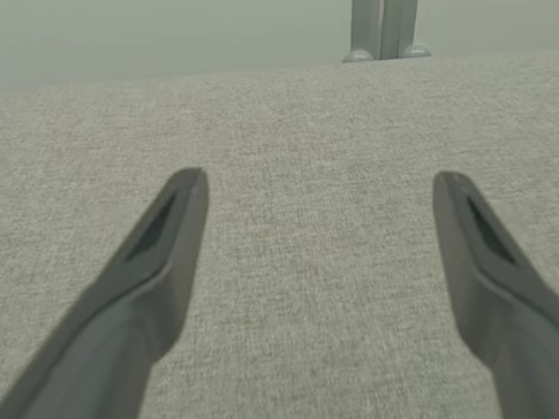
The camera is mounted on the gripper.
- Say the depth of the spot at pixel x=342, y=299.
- 0.183 m, roughly.
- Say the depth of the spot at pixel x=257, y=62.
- 0.642 m, roughly.
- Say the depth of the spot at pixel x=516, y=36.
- 0.650 m, roughly.
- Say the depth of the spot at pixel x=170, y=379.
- 0.165 m, roughly.
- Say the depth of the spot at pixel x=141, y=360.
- 0.079 m, roughly.
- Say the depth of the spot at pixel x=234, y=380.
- 0.164 m, roughly.
